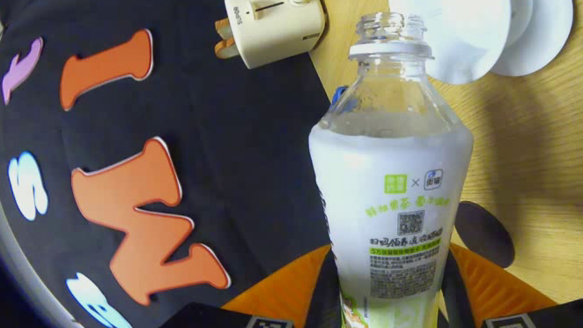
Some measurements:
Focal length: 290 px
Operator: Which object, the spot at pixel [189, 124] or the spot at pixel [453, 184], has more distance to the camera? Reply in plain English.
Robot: The spot at pixel [189, 124], it's more distant.
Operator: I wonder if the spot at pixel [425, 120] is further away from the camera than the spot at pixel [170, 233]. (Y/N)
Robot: N.
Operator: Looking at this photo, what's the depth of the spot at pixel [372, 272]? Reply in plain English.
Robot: Approximately 8.6 centimeters.
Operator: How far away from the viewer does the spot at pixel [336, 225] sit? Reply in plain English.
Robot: Looks like 8.8 centimeters.
